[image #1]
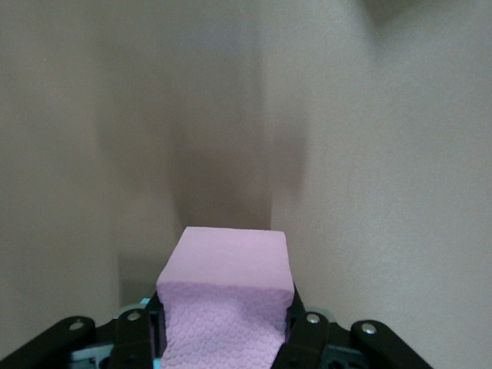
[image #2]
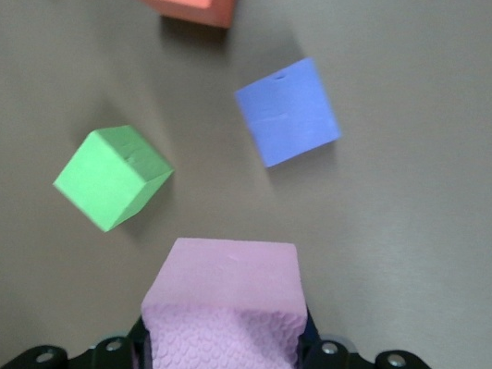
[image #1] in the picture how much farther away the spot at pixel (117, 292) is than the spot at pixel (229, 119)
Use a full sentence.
The distance from the camera to the spot at pixel (117, 292) exceeds that to the spot at pixel (229, 119) by 1.7 inches.
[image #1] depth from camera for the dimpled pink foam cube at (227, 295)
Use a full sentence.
Measured from the camera, the dimpled pink foam cube at (227, 295) is 5.3 inches away.
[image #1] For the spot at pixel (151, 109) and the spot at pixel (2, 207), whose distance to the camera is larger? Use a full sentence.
Of the pair the spot at pixel (151, 109) and the spot at pixel (2, 207), the one farther out is the spot at pixel (2, 207).
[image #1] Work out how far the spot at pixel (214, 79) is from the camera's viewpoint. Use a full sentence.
The distance from the camera to the spot at pixel (214, 79) is 7.8 inches.
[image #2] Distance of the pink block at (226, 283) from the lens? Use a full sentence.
The range from the camera to the pink block at (226, 283) is 6.0 inches.
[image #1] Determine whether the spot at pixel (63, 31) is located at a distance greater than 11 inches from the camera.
no
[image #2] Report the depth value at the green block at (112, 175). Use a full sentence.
Along the camera's viewing axis, the green block at (112, 175) is 11.3 inches out.
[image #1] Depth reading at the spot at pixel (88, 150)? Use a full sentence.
Looking through the camera, the spot at pixel (88, 150) is about 8.7 inches away.
